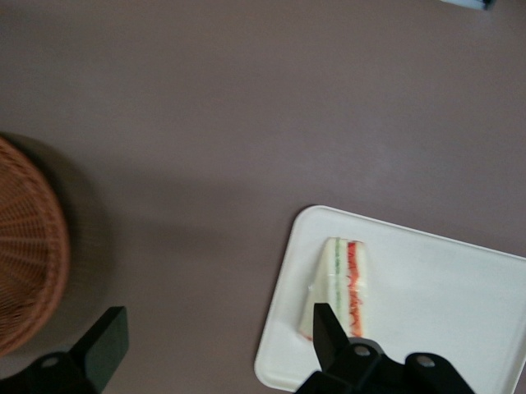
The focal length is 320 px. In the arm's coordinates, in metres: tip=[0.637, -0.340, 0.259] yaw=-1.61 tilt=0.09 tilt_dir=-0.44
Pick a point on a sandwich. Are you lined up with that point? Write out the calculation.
Sandwich: at (342, 282)
Spot straight below the gripper: (248, 224)
Error right in the picture: about 0.122 m
Error up in the picture: about -0.078 m
Picture right, in the arm's axes = (cos(yaw), sin(yaw)) = (cos(-1.61), sin(-1.61)) = (-0.039, -0.999)
Picture up, in the arm's axes = (-sin(yaw), cos(yaw)) = (0.999, -0.039)
Move = error right * picture right + error up * picture up = 0.122 * (-0.039, -0.999) + (-0.078) * (0.999, -0.039) = (-0.083, -0.119) m
New position = tip + move = (0.637, -0.340) + (-0.083, -0.119) = (0.554, -0.459) m
Length of the move = sqrt((-0.083)^2 + (-0.119)^2) = 0.145 m
Lined up (within 0.02 m)? 0.145 >= 0.02, so no
